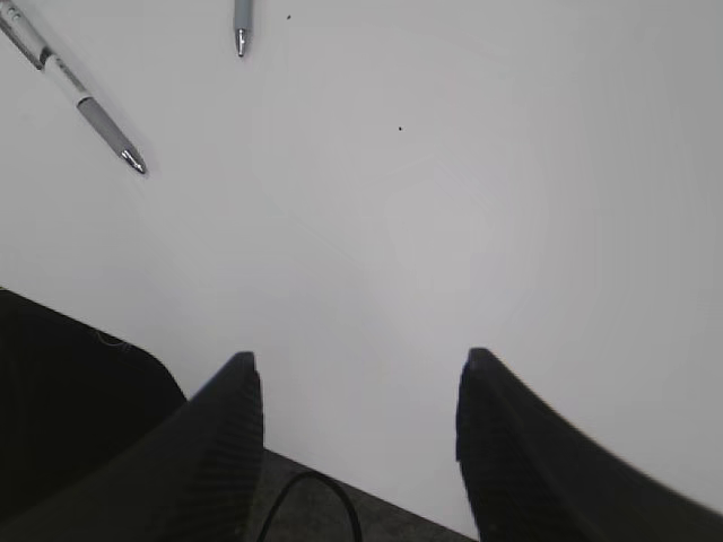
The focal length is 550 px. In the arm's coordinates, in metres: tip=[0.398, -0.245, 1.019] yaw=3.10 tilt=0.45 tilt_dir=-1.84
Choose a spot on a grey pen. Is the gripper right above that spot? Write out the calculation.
Grey pen: pixel (16, 25)
Going straight down, the gripper lands at: (311, 292)
Gap right in the picture ≈ -0.181 m
Gap up in the picture ≈ 0.167 m
Picture right, in the arm's axes = (cos(yaw), sin(yaw)) = (cos(3.10), sin(3.10)) = (-0.999, 0.042)
Picture up, in the arm's axes = (-sin(yaw), cos(yaw)) = (-0.042, -0.999)
Move = gap right × picture right + gap up × picture up = -0.181 × (-0.999, 0.042) + 0.167 × (-0.042, -0.999) = (0.174, -0.174) m
Goal = tip + move = (0.398, -0.245) + (0.174, -0.174) = (0.572, -0.419) m
Length of the move = √(0.174² + (-0.174)²) = 0.246 m
Lined up (within 0.02 m)? 0.246 ≥ 0.02, so no
